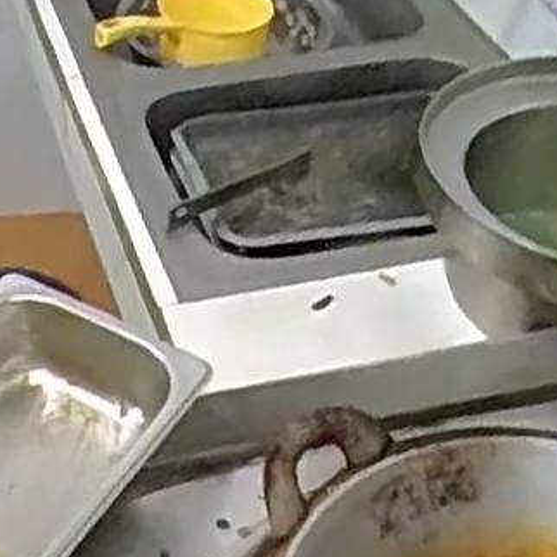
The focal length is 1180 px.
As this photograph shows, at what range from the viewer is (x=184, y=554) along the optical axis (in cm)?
80.4

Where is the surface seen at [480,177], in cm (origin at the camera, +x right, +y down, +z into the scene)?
(18.1, -9.3, 109.9)

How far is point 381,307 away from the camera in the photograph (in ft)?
3.557

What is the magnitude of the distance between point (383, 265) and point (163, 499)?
37.4 centimetres

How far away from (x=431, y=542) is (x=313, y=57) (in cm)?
80.0

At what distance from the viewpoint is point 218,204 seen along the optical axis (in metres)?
1.194

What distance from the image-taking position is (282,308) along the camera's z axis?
1065mm

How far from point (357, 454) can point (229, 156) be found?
668 mm

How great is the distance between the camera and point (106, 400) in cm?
82.3

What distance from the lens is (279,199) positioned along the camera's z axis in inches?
49.84

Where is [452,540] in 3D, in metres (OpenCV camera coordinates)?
(0.107, 0.163, 0.761)

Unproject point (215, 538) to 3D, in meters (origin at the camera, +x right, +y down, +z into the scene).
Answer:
(-0.044, 0.178, 0.814)

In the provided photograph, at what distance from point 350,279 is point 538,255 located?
0.578 ft

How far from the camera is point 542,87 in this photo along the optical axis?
3.488 ft

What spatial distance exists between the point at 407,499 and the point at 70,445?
23.8cm

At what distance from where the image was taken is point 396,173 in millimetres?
1318

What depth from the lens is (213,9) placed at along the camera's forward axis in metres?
1.463
